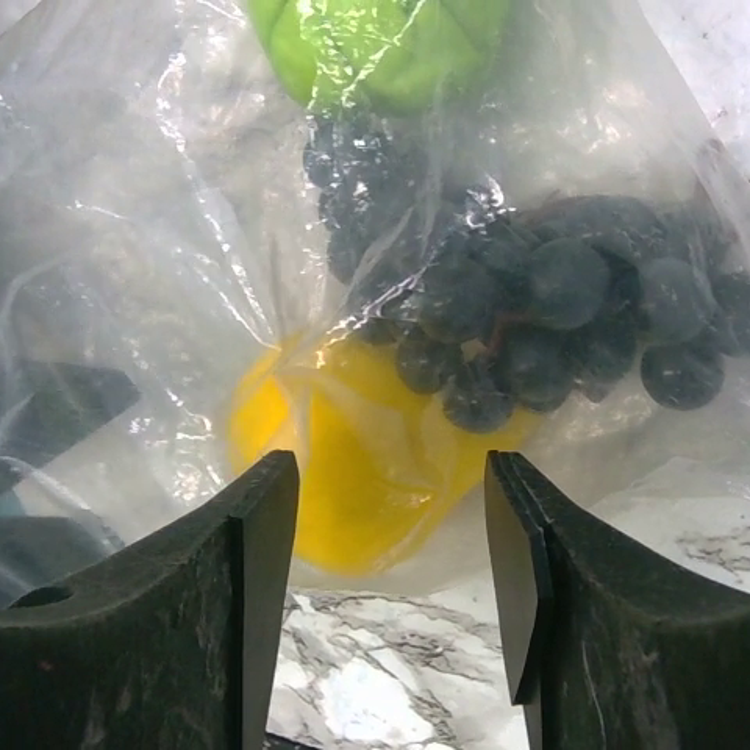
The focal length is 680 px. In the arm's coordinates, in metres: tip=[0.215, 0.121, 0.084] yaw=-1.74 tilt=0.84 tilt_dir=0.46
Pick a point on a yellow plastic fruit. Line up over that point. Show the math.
Yellow plastic fruit: at (388, 460)
Where the gripper would land: (428, 445)
Gap right in the picture ≈ -0.008 m
Gap up in the picture ≈ -0.003 m
Picture right, in the arm's axes = (cos(yaw), sin(yaw)) = (cos(-1.74), sin(-1.74)) = (-0.168, -0.986)
Picture up, in the arm's axes = (-sin(yaw), cos(yaw)) = (0.986, -0.168)
Move = gap right * picture right + gap up * picture up = -0.008 * (-0.168, -0.986) + (-0.003) * (0.986, -0.168) = (-0.002, 0.008) m
Target = tip + move = (0.215, 0.121) + (-0.002, 0.008) = (0.213, 0.129) m
Length of the move = sqrt((-0.002)^2 + 0.008^2) = 0.008 m
Lined up to begin with (within 0.02 m)? 0.008 < 0.02, so yes
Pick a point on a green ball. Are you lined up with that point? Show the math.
Green ball: at (378, 55)
Where the gripper would land: (428, 445)
Gap right in the picture ≈ -0.013 m
Gap up in the picture ≈ 0.088 m
Picture right, in the arm's axes = (cos(yaw), sin(yaw)) = (cos(-1.74), sin(-1.74)) = (-0.168, -0.986)
Picture up, in the arm's axes = (-sin(yaw), cos(yaw)) = (0.986, -0.168)
Move = gap right * picture right + gap up * picture up = -0.013 * (-0.168, -0.986) + 0.088 * (0.986, -0.168) = (0.089, -0.002) m
Target = tip + move = (0.215, 0.121) + (0.089, -0.002) = (0.304, 0.119) m
Length of the move = sqrt(0.089^2 + (-0.002)^2) = 0.089 m
Lined up (within 0.02 m)? 0.089 >= 0.02, so no
